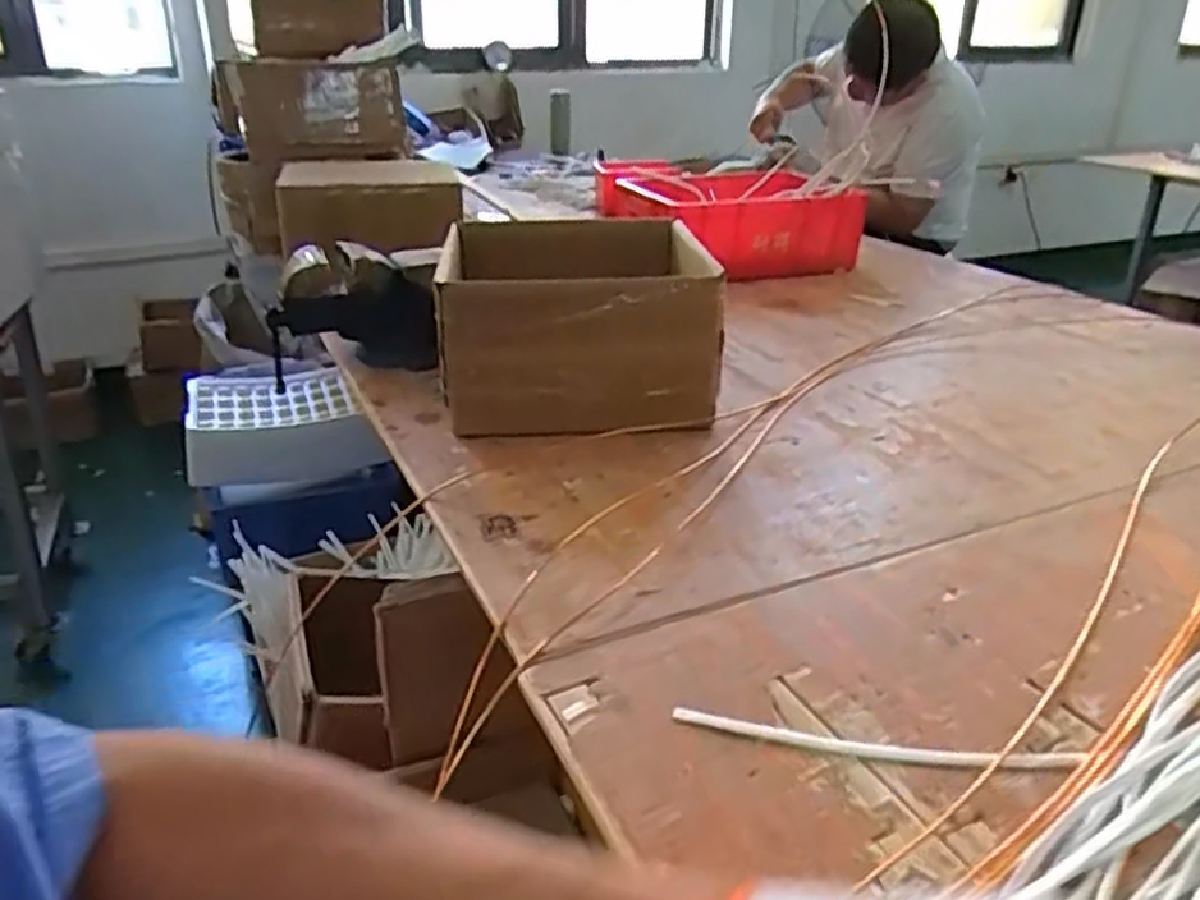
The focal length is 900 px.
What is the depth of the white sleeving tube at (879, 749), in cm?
57.9
